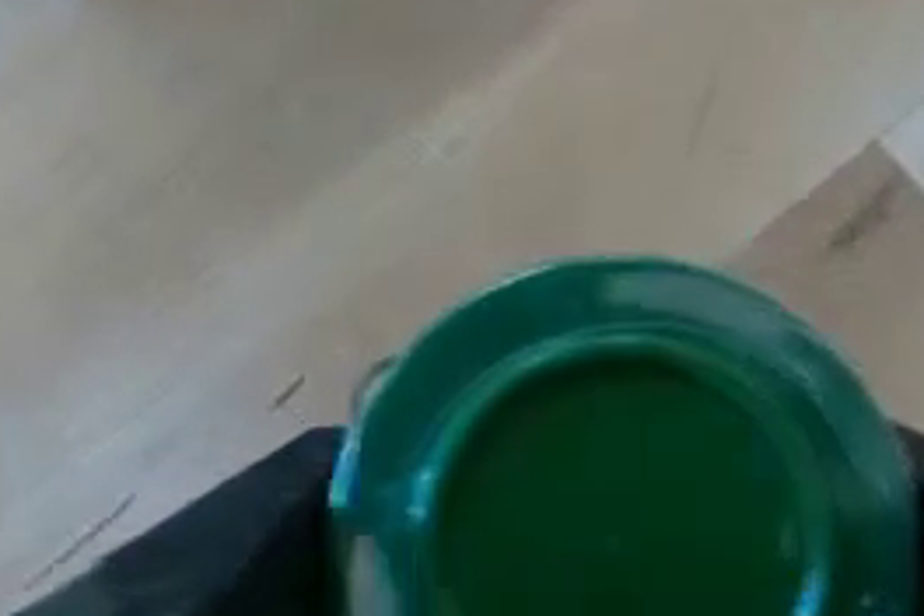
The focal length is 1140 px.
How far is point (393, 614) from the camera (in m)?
0.083
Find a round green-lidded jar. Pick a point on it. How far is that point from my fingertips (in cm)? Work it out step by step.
Where the fingertips would meet: at (585, 477), depth ~ 11.0 cm
Round green-lidded jar: at (624, 495), depth ~ 8.2 cm
Forward = object depth - fingertip depth = 8.2 - 11.0 = -2.8 cm
Right of the fingertips ~ 0.0 cm
Down from the fingertips ~ -0.4 cm
Distance = sqrt(forward**2 + right**2 + down**2) = sqrt((-2.8)**2 + 0.0**2 + (-0.4)**2) = 2.8 cm
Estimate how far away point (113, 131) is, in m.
0.199
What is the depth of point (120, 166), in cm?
19.9
